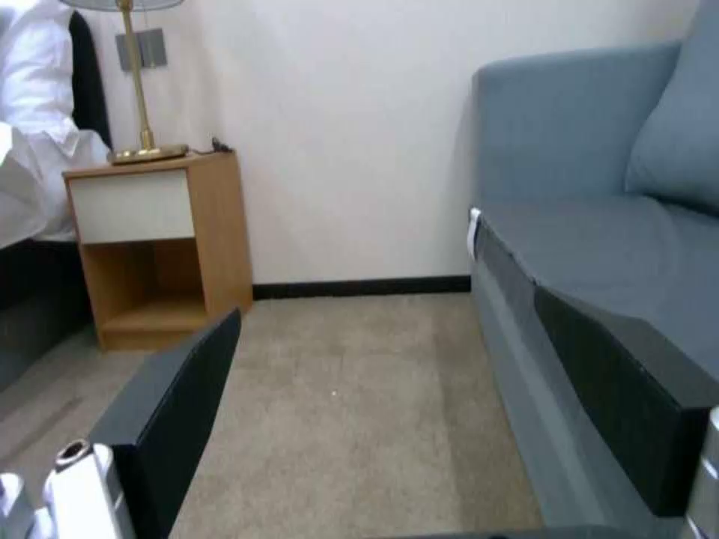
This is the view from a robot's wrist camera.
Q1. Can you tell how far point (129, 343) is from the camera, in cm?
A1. 116.8

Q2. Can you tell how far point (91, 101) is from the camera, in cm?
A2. 128.3

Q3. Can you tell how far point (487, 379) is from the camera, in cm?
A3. 91.1

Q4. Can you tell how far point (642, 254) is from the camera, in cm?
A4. 56.1

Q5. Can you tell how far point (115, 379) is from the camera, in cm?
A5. 103.7

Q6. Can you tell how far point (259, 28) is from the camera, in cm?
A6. 122.4

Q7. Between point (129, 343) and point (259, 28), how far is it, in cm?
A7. 87.9

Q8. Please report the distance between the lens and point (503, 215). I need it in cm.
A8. 83.3

